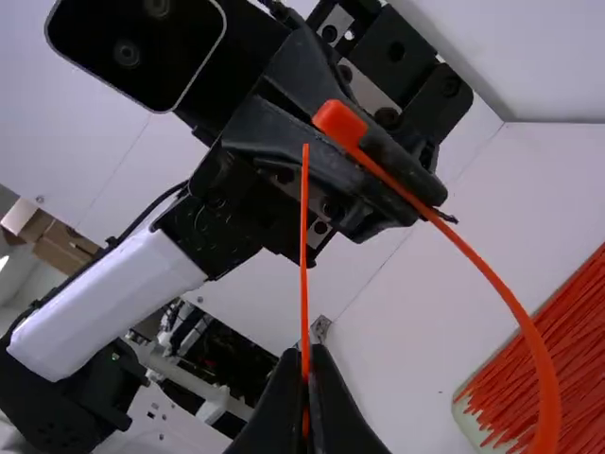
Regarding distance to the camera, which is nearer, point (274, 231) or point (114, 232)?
point (274, 231)

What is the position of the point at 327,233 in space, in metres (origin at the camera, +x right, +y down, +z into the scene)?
(0.011, 0.001, 0.165)

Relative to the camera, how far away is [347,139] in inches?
2.67

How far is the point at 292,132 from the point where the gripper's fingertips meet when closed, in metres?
0.060

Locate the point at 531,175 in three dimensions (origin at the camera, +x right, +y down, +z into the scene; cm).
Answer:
(41.1, -10.1, 66.3)

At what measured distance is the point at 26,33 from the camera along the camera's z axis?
0.667 m

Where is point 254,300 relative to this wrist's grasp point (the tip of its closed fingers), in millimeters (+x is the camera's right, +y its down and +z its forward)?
(-117, 128, 785)

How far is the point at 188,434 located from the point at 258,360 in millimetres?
1693

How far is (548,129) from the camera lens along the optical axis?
0.700 m

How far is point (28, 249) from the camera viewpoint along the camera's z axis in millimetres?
2666

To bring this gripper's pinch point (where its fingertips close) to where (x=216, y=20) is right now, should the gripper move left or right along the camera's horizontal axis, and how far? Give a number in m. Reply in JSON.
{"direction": "left", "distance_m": 0.030}

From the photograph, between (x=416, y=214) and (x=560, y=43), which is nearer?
(x=416, y=214)

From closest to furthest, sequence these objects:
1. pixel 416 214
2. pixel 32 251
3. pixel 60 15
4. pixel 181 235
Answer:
pixel 416 214, pixel 60 15, pixel 181 235, pixel 32 251

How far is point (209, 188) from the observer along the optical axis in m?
0.140

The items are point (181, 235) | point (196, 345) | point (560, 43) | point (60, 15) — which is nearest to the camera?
point (60, 15)

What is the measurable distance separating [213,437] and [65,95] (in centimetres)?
67.7

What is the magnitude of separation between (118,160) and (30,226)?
7.767ft

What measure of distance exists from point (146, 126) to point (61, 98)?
0.161 m

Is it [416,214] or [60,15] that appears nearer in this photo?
[416,214]

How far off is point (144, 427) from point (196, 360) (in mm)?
1643

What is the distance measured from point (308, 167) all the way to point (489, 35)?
29.22 inches

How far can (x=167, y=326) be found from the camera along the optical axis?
1900mm

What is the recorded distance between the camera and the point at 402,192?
71 mm

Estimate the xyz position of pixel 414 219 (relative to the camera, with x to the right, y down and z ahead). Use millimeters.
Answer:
(22, -2, 73)

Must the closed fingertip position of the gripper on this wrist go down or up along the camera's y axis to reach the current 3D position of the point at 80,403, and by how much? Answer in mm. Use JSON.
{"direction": "down", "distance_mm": 112}

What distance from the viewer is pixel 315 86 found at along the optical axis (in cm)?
9.8

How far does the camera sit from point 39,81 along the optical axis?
692mm
